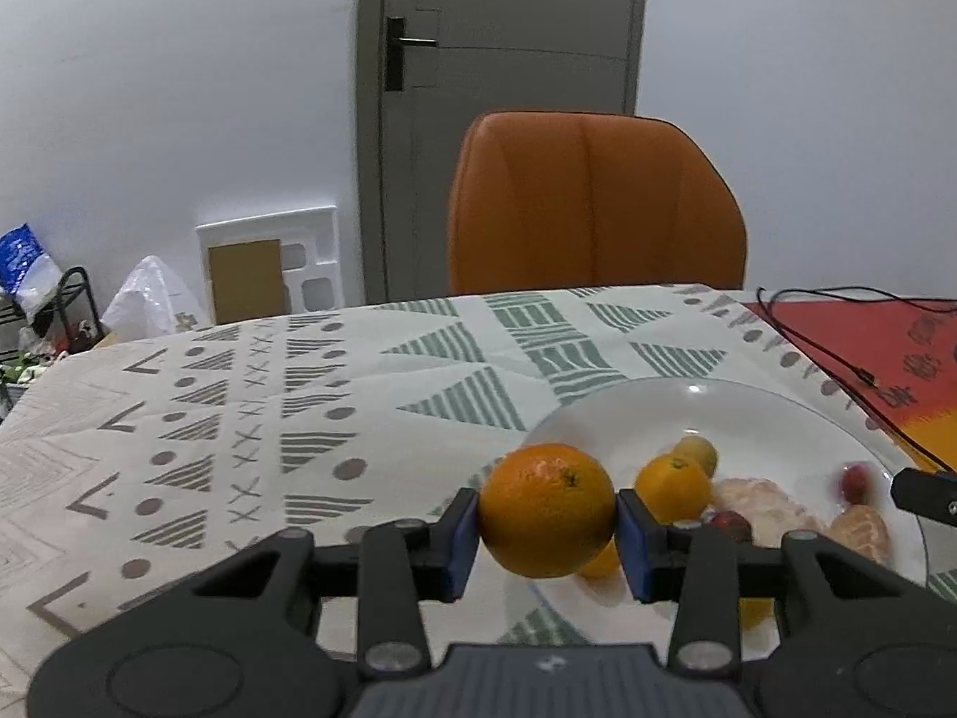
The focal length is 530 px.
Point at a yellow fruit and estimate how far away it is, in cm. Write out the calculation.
Position in the image: (696, 452)
Edges: (679, 440), (717, 465)
Size in the image = sqrt((717 - 679)^2 + (465 - 440)^2) = 45 px
Actual size: about 2.5 cm
Distance = focal length * actual size / size in the image = 530 * 2.5 / 45 = 29.4 cm
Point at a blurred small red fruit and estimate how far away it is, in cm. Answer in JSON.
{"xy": [854, 482], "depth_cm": 25.0}
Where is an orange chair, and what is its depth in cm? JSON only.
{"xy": [592, 206], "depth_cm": 76.5}
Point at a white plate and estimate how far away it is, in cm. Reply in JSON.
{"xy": [763, 413], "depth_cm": 29.9}
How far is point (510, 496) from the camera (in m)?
0.13
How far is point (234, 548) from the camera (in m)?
0.22
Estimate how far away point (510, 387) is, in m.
0.35
